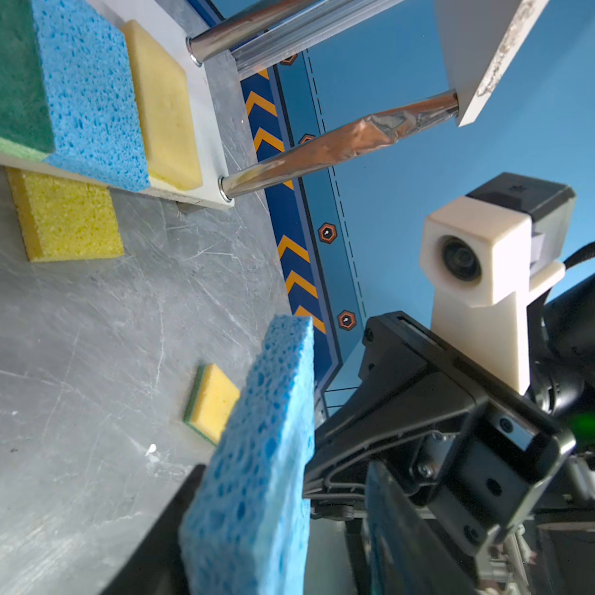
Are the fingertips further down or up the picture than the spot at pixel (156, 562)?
up
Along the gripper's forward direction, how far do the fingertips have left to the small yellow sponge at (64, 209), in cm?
20.3 centimetres
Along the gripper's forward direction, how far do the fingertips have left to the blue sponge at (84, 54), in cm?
21.1 centimetres
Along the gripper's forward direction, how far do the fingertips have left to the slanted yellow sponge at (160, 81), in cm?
28.0 centimetres
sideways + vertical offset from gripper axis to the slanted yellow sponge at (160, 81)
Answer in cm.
10.9 centimetres to the left, 11.1 centimetres up
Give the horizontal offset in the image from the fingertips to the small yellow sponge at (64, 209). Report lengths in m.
0.173 metres to the left
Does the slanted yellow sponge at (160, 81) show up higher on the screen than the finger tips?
yes
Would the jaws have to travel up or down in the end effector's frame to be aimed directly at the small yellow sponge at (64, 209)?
up
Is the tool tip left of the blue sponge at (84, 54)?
no
